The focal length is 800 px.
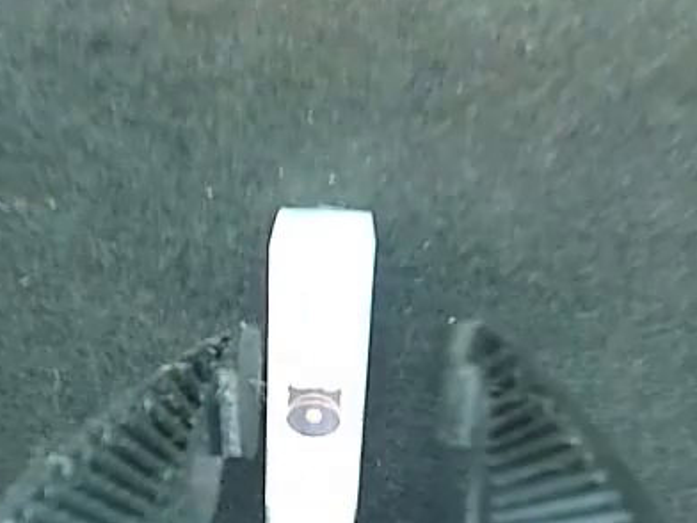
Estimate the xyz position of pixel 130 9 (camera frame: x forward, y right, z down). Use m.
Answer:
(0.127, -0.035, -0.041)

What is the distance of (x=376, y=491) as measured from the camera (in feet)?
0.541

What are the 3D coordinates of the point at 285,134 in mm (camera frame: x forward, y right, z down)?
(136, -11, -22)

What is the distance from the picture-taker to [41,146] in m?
0.136

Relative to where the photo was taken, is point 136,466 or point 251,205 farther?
point 251,205

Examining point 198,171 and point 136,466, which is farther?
point 198,171

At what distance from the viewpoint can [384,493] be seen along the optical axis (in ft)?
0.542

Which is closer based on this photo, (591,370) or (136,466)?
(136,466)

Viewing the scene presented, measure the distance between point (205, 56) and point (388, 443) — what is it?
8.3 cm

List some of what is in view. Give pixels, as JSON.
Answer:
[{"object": "small white eraser block", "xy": [319, 381]}]

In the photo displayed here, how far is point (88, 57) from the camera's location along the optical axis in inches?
5.12

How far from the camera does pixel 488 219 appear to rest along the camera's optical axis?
0.143 metres

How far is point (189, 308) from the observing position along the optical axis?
0.148m

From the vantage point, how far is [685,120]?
13.7 cm

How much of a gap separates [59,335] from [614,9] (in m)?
0.113

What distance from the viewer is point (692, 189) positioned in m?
0.142

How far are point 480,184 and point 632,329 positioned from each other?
41 millimetres

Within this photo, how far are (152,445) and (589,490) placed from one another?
0.055 metres
